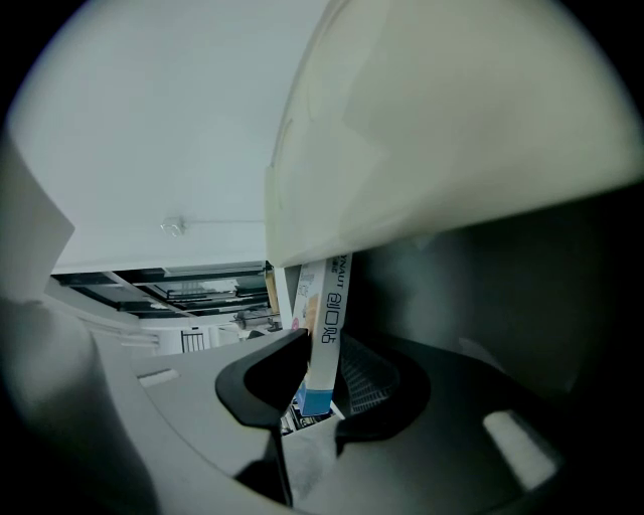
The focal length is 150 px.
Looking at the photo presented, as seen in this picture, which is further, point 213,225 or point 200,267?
point 200,267

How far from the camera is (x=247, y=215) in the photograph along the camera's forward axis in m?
0.646

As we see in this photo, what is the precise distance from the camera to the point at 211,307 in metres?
2.667

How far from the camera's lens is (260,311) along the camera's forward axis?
10.273 ft

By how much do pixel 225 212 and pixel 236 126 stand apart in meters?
0.373

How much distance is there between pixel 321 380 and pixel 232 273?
195.7 centimetres

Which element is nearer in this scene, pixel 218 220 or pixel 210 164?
pixel 210 164

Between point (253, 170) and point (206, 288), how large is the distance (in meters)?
2.245

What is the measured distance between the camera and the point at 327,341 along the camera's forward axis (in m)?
0.095

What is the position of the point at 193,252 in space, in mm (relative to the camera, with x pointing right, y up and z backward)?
(-770, 5, -734)

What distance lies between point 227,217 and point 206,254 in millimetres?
364

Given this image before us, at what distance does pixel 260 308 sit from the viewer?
10.262ft

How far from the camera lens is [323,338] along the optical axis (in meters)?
0.096

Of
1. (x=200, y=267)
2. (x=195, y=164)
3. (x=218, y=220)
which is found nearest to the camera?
(x=195, y=164)

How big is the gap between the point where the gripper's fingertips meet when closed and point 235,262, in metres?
1.037

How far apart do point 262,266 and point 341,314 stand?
1.926 m

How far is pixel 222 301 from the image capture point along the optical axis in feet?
8.050

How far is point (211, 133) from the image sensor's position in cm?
30.5

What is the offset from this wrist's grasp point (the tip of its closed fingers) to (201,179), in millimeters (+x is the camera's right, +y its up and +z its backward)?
(-424, 315, -311)

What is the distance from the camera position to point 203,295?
2034mm

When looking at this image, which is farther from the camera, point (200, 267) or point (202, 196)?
point (200, 267)

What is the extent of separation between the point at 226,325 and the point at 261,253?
3.848 metres

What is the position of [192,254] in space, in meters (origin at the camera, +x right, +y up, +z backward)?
(-0.789, -0.007, -0.744)

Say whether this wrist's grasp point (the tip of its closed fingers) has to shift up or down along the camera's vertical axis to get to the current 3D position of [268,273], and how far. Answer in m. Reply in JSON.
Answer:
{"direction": "down", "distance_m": 0.079}

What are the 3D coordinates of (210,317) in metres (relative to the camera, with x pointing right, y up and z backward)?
(-2.924, -1.640, -3.214)

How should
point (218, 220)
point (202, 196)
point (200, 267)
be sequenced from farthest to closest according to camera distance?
1. point (200, 267)
2. point (218, 220)
3. point (202, 196)
